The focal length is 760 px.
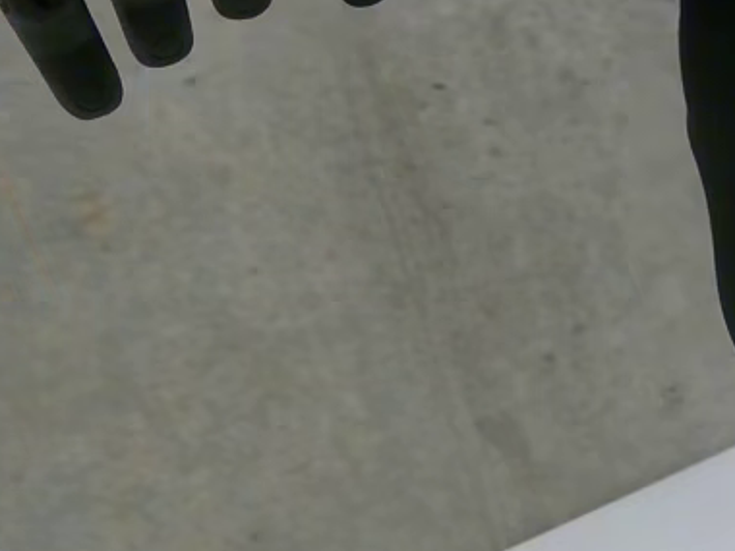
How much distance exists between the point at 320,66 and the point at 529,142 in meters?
0.207

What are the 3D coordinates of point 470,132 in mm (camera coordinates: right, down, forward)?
(96, -132, 700)

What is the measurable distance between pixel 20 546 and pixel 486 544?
39.9 centimetres

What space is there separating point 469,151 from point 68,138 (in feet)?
1.136

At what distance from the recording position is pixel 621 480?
726 mm

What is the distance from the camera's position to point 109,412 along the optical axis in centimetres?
62.9

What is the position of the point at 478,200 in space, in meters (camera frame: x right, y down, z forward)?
(0.103, -0.070, 0.701)

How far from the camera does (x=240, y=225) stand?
654mm

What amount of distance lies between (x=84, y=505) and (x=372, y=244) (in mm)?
325

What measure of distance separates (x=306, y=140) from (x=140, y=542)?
1.209ft

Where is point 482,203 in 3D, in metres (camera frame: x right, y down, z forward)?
(0.107, -0.066, 0.701)

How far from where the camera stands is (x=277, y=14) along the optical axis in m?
0.663

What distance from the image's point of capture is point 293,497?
0.660 m

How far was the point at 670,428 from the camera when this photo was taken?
2.424 ft

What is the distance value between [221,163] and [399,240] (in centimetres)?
16.9

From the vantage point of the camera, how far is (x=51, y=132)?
62.3 centimetres

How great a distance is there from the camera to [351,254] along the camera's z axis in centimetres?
67.4

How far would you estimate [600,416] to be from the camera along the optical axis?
2.374ft
